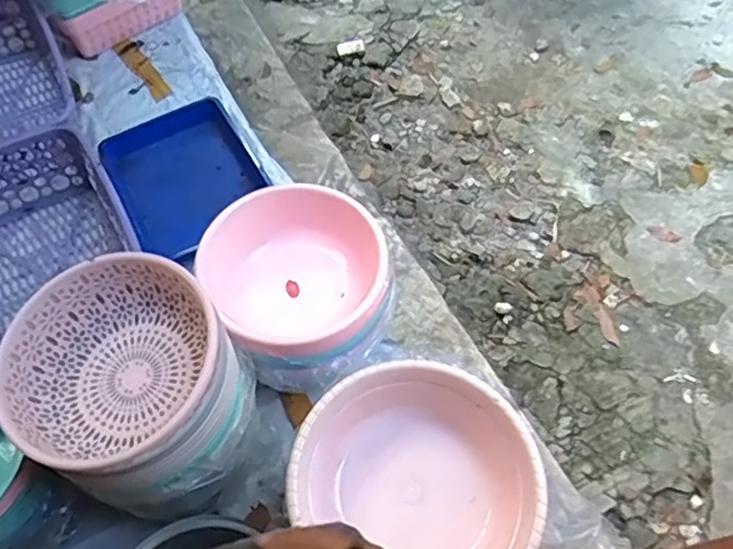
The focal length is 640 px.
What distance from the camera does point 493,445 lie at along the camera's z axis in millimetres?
688

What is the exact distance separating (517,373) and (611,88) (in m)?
0.963

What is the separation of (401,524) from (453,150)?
1302 mm

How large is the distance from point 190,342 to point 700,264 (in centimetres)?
131.8

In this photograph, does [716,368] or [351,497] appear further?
[716,368]

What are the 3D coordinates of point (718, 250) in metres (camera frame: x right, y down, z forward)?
(0.861, -0.059, 1.609)

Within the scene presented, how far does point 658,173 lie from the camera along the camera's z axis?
1736mm

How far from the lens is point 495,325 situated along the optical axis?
1517 millimetres

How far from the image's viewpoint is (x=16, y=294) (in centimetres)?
106.8

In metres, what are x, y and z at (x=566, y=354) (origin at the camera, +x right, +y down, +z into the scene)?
(0.453, 0.181, 1.470)

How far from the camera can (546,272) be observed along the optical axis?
5.301 ft

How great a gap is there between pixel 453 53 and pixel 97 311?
1.552m

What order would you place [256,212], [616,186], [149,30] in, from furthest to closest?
[616,186] > [149,30] > [256,212]

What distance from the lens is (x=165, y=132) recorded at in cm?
120.4

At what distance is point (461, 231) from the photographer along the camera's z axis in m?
1.674

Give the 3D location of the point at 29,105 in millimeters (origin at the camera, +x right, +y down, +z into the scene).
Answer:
(-701, -353, 1289)

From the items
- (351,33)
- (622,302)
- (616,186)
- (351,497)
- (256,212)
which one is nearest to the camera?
(351,497)

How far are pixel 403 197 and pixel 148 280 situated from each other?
106.4 centimetres

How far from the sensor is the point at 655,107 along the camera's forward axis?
73.28 inches

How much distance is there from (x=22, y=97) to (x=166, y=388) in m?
0.894

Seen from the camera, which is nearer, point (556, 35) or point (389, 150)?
point (389, 150)

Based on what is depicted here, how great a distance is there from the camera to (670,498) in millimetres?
1317

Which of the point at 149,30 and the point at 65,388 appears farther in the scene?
the point at 149,30
